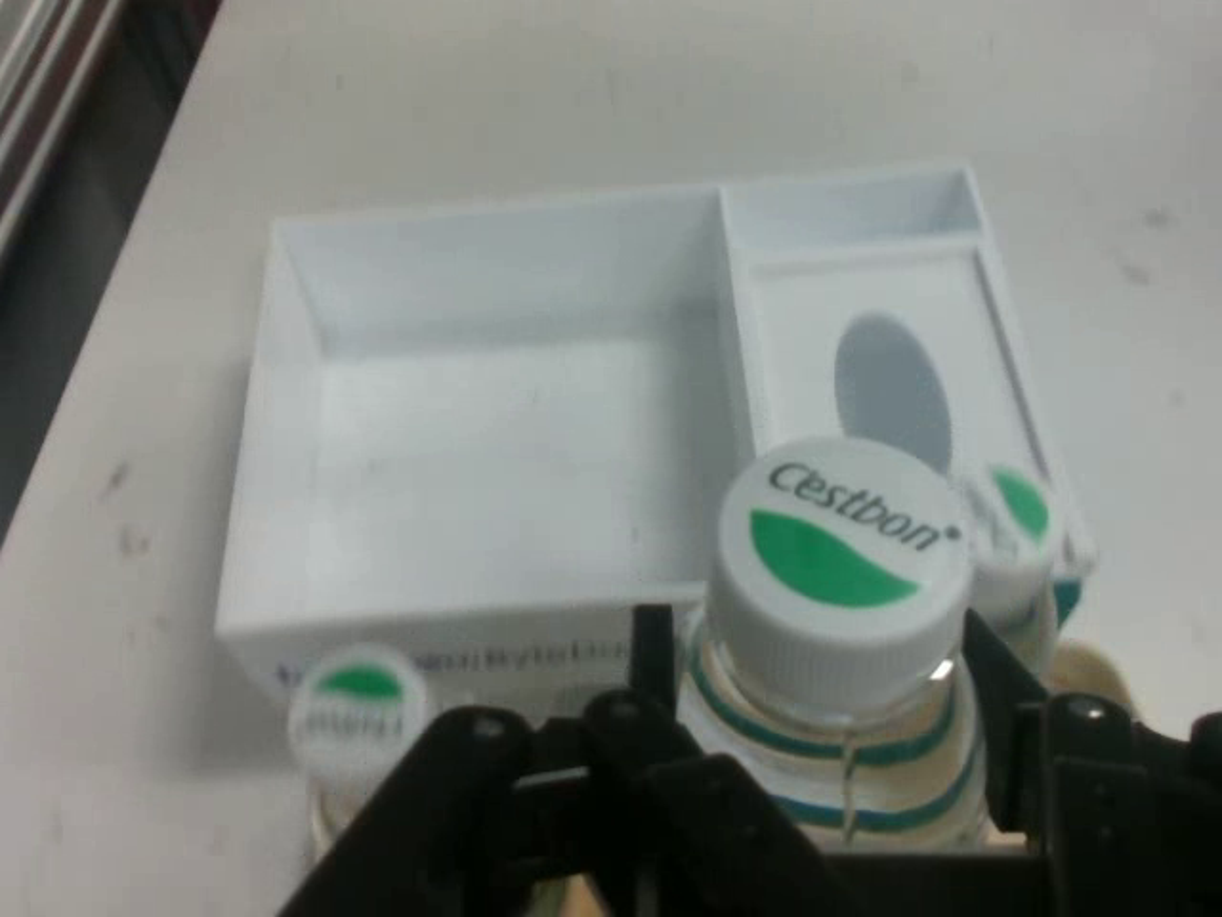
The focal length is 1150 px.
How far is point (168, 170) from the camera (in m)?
0.635
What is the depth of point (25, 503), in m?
0.526
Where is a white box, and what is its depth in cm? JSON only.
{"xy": [510, 402], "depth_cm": 53.6}
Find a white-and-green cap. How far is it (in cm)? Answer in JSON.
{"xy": [842, 572], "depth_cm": 14.9}
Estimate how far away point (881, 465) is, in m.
0.162
